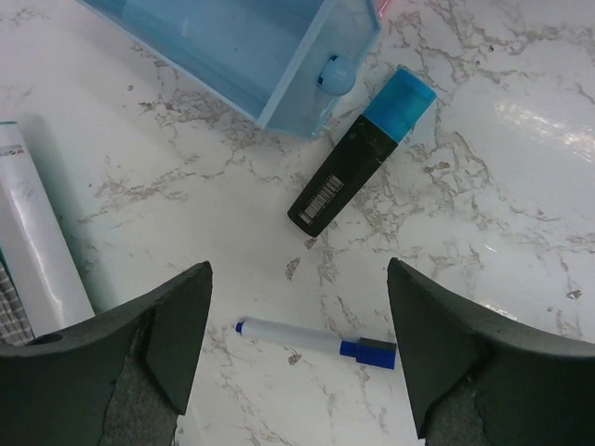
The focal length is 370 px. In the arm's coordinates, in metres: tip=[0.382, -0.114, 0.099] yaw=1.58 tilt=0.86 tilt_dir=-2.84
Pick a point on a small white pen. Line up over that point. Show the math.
Small white pen: pixel (316, 341)
Where the gripper would land: (342, 245)
Offset right in the picture ≈ -0.017 m
Offset up in the picture ≈ -0.063 m
Picture right, in the arm's axes = (cos(yaw), sin(yaw)) = (cos(1.58), sin(1.58)) = (-0.009, 1.000)
Picture up, in the arm's axes = (-sin(yaw), cos(yaw)) = (-1.000, -0.009)
Move = offset right × picture right + offset up × picture up = -0.017 × (-0.009, 1.000) + (-0.063) × (-1.000, -0.009) = (0.063, -0.016) m
Goal = tip + move = (0.382, -0.114) + (0.063, -0.016) = (0.445, -0.130) m
Length of the move = √(0.063² + (-0.016)²) = 0.065 m
Lined up before moving (within 0.02 m)? 0.065 ≥ 0.02, so no
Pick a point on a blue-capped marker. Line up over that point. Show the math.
Blue-capped marker: pixel (363, 153)
Where the gripper would land: (342, 245)
Offset right in the picture ≈ 0.015 m
Offset up in the picture ≈ 0.053 m
Picture right, in the arm's axes = (cos(yaw), sin(yaw)) = (cos(1.58), sin(1.58)) = (-0.009, 1.000)
Picture up, in the arm's axes = (-sin(yaw), cos(yaw)) = (-1.000, -0.009)
Move = offset right × picture right + offset up × picture up = 0.015 × (-0.009, 1.000) + 0.053 × (-1.000, -0.009) = (-0.053, 0.015) m
Goal = tip + move = (0.382, -0.114) + (-0.053, 0.015) = (0.329, -0.099) m
Length of the move = √((-0.053)² + 0.015²) = 0.055 m
Lined up before moving (within 0.02 m)? 0.055 ≥ 0.02, so no
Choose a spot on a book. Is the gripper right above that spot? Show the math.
Book: pixel (33, 246)
Where the gripper would land: (342, 245)
Offset right in the picture ≈ -0.201 m
Offset up in the picture ≈ -0.002 m
Picture right, in the arm's axes = (cos(yaw), sin(yaw)) = (cos(1.58), sin(1.58)) = (-0.009, 1.000)
Picture up, in the arm's axes = (-sin(yaw), cos(yaw)) = (-1.000, -0.009)
Move = offset right × picture right + offset up × picture up = -0.201 × (-0.009, 1.000) + (-0.002) × (-1.000, -0.009) = (0.004, -0.201) m
Goal = tip + move = (0.382, -0.114) + (0.004, -0.201) = (0.386, -0.315) m
Length of the move = √(0.004² + (-0.201)²) = 0.201 m
Lined up (within 0.02 m)? 0.201 ≥ 0.02, so no
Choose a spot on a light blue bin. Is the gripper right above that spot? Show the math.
Light blue bin: pixel (244, 58)
Where the gripper would land: (342, 245)
Offset right in the picture ≈ -0.060 m
Offset up in the picture ≈ 0.118 m
Picture right, in the arm's axes = (cos(yaw), sin(yaw)) = (cos(1.58), sin(1.58)) = (-0.009, 1.000)
Picture up, in the arm's axes = (-sin(yaw), cos(yaw)) = (-1.000, -0.009)
Move = offset right × picture right + offset up × picture up = -0.060 × (-0.009, 1.000) + 0.118 × (-1.000, -0.009) = (-0.117, -0.061) m
Goal = tip + move = (0.382, -0.114) + (-0.117, -0.061) = (0.265, -0.175) m
Length of the move = √((-0.117)² + (-0.061)²) = 0.132 m
Lined up (within 0.02 m)? 0.132 ≥ 0.02, so no
